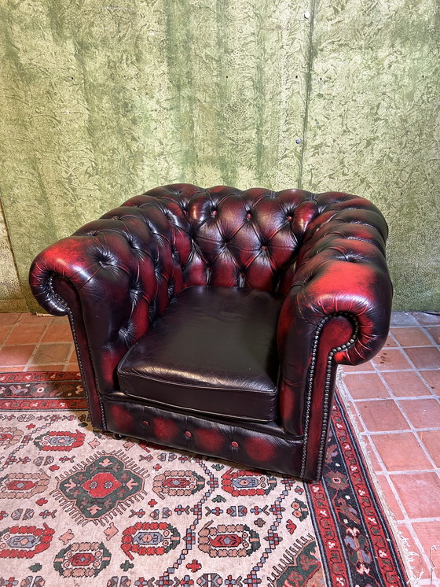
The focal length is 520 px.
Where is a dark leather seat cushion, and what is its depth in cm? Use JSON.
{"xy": [209, 355], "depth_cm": 145.0}
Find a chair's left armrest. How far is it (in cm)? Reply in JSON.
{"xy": [108, 290], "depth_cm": 142.6}
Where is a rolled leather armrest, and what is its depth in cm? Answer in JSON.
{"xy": [330, 296], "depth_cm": 120.6}
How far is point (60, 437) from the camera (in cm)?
171.1
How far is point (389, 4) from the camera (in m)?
1.859
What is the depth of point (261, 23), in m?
1.899
